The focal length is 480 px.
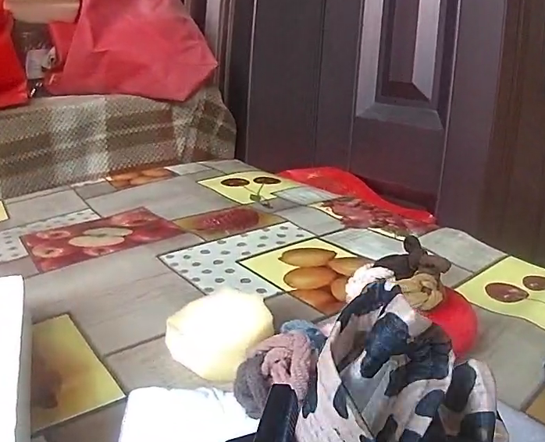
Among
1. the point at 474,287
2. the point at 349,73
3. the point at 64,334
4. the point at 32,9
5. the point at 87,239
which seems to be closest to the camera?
the point at 64,334

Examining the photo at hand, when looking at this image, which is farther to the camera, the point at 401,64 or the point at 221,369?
the point at 401,64

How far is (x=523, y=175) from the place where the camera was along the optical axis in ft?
1.81

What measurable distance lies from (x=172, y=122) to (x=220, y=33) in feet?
0.87

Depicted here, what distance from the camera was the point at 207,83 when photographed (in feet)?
2.77

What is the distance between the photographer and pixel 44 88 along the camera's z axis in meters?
0.82

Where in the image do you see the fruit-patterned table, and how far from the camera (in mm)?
[510,277], 409 mm

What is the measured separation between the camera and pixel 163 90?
0.79m

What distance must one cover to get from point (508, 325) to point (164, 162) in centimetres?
65.4

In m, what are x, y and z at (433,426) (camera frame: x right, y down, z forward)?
(0.032, 0.042, 0.087)

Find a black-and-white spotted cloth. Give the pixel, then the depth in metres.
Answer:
(385,394), 0.087 metres

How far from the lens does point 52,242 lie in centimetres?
47.2

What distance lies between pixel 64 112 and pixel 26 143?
8.0 cm

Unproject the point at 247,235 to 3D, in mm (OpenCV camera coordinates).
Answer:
(-26, 15, 493)

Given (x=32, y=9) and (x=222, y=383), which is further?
(x=32, y=9)

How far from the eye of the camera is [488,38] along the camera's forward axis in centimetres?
67.7

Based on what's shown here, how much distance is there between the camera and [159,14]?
0.78m

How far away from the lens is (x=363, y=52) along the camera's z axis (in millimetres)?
907

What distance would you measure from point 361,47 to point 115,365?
81.1 centimetres

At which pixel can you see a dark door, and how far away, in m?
[432,12], 0.770 m
